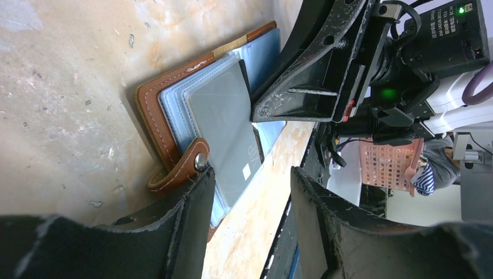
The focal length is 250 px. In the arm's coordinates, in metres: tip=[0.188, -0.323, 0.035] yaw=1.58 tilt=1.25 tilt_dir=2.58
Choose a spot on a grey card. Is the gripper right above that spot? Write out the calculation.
Grey card: at (224, 124)
Where the gripper would land: (224, 170)
Offset right in the image ≈ -0.005 m
Offset up in the image ≈ 0.029 m
Image right, in the arm's axes = (cos(yaw), sin(yaw)) = (cos(1.58), sin(1.58)) = (-0.009, 1.000)
Image up, in the arm's axes = (-sin(yaw), cos(yaw)) = (-1.000, -0.009)
Move = offset right · image right + offset up · image up = -0.005 · (-0.009, 1.000) + 0.029 · (-1.000, -0.009) = (-0.029, -0.005) m
Goal = tip + move = (0.188, -0.323) + (-0.029, -0.005) = (0.159, -0.328) m
Length of the move = √((-0.029)² + (-0.005)²) = 0.029 m
Lined up (within 0.02 m)? 0.029 ≥ 0.02, so no
